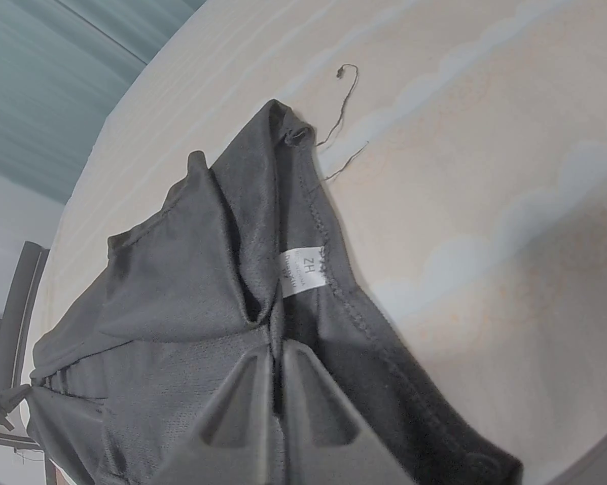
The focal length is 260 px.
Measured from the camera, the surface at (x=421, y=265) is 0.09 m away.
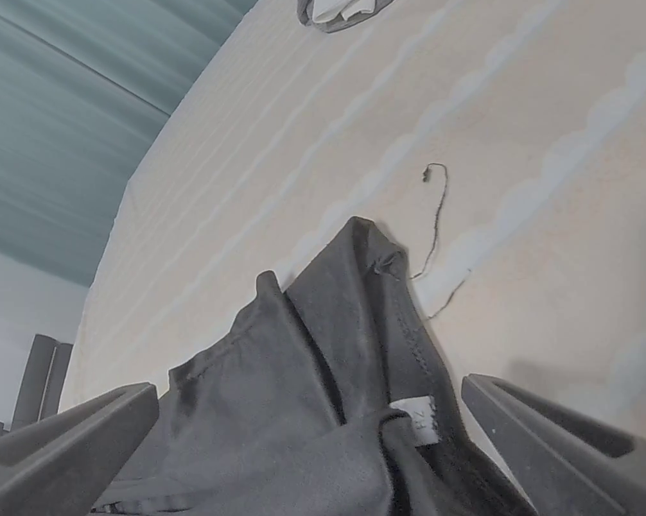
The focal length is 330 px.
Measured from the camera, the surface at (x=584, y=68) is 0.12 m away.
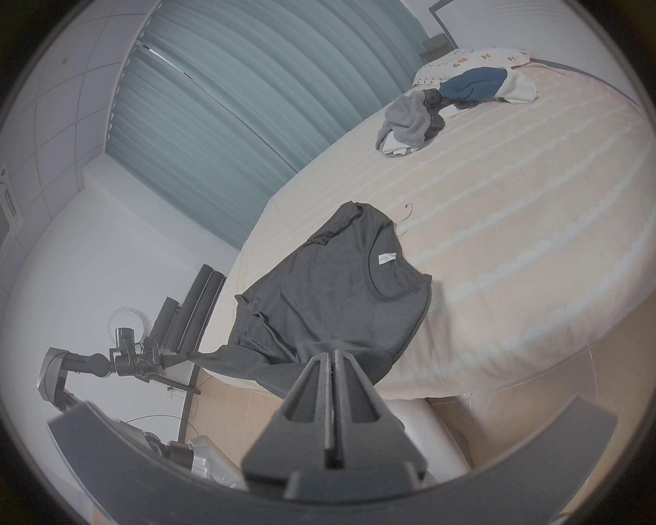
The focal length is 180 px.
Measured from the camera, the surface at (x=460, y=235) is 0.22 m away.
